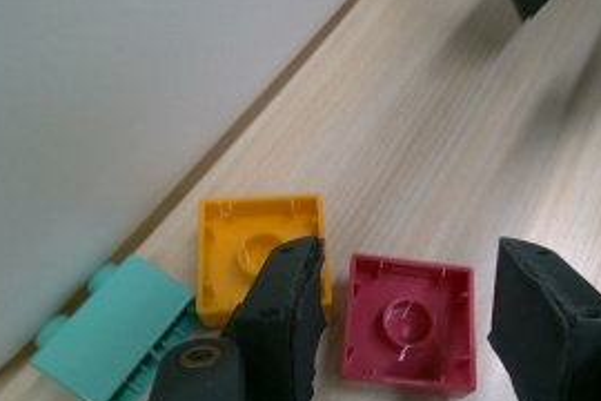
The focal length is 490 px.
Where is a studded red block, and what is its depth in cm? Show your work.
Location: (410, 301)
Edges: (349, 318), (472, 332)
Apparent size = sqrt((472 - 349)^2 + (332 - 318)^2) = 124 px
True size: about 3.1 cm
Depth = focal length * true size / apparent size = 490 * 3.1 / 124 = 12.2 cm
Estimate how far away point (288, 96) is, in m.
0.163
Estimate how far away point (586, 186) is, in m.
0.160
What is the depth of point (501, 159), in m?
0.161
